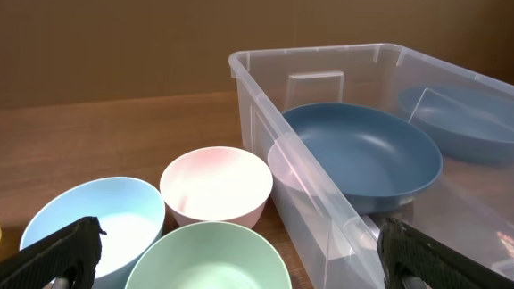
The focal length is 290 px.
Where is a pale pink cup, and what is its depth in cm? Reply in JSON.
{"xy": [216, 183], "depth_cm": 35.9}
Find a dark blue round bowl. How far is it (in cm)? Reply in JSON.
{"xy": [378, 156], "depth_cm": 37.4}
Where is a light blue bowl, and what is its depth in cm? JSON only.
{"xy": [120, 200], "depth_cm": 31.4}
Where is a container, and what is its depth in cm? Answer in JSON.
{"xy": [466, 211], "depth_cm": 32.9}
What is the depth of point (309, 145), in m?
0.395
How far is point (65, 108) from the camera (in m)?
0.553
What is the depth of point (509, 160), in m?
0.321
